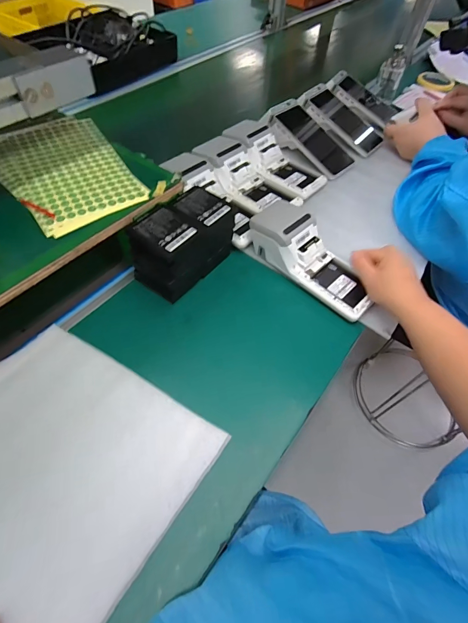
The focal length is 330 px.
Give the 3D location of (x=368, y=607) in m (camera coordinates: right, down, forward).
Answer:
(0.070, 0.153, 0.171)

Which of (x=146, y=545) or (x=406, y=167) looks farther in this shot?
(x=406, y=167)

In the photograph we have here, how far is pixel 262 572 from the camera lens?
23.0cm

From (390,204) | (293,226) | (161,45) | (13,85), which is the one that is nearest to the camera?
(13,85)

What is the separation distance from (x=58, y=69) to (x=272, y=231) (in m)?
0.307

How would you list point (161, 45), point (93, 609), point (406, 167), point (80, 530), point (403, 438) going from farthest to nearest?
1. point (403, 438)
2. point (161, 45)
3. point (406, 167)
4. point (80, 530)
5. point (93, 609)

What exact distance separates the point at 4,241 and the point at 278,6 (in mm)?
1234

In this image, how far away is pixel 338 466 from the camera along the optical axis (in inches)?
40.86

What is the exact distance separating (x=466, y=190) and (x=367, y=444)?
880 millimetres

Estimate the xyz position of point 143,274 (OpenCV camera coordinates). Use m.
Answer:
(-0.124, -0.051, 0.454)

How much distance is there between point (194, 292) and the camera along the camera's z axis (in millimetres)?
481

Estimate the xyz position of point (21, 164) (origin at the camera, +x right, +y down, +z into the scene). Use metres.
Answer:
(-0.278, -0.192, 0.433)

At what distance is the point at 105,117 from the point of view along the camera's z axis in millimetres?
724

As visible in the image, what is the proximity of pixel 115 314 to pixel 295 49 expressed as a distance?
1523 mm

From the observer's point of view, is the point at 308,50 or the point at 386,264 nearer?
the point at 386,264

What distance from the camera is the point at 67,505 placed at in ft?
1.053

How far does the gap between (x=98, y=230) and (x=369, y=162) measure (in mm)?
555

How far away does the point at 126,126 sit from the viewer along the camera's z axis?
0.743 meters

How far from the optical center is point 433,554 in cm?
18.8

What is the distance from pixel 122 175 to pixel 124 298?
0.162 meters

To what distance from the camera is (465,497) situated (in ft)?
0.680

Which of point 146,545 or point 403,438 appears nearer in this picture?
point 146,545

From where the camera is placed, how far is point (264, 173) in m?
0.607
